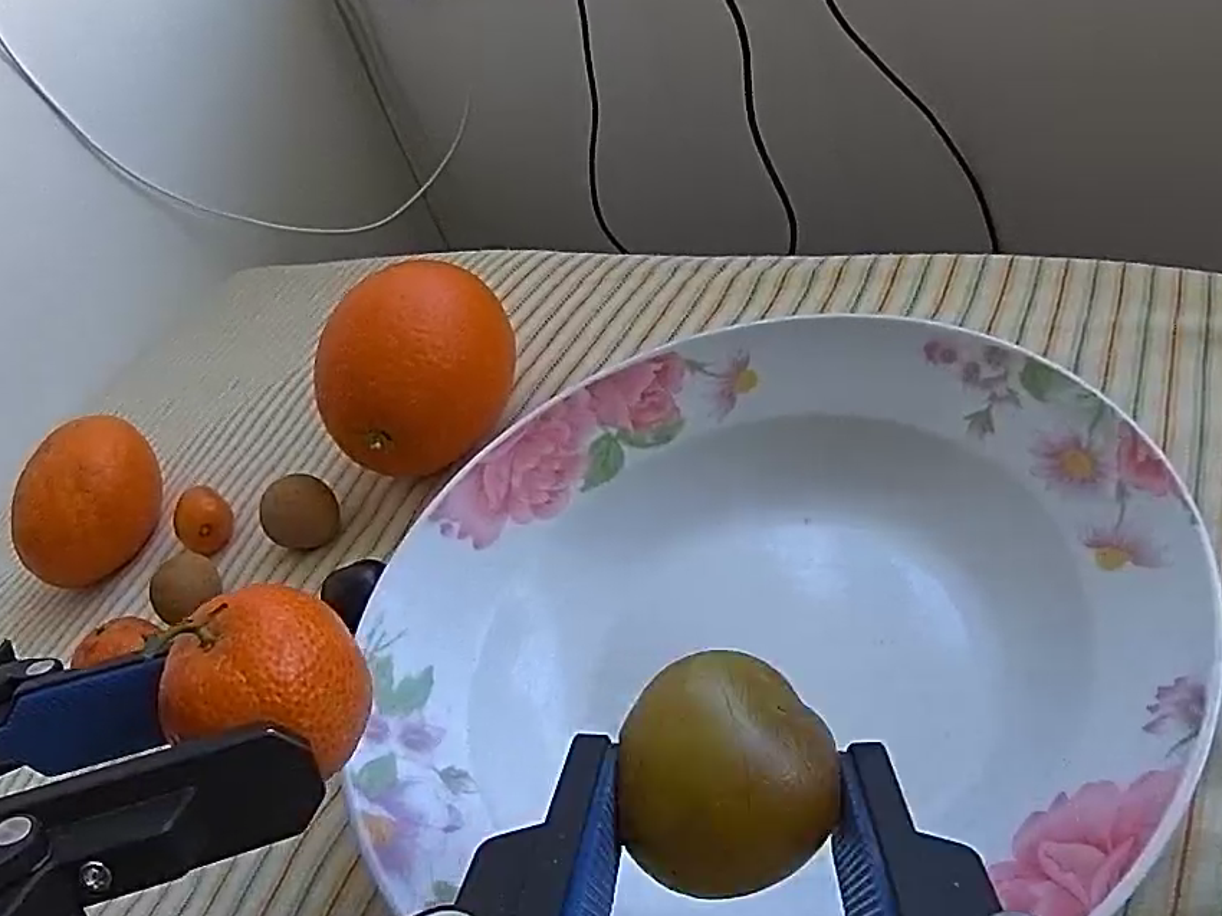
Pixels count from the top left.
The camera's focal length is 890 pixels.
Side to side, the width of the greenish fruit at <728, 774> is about 30 mm.
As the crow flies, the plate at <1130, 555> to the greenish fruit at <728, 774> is 96 mm.
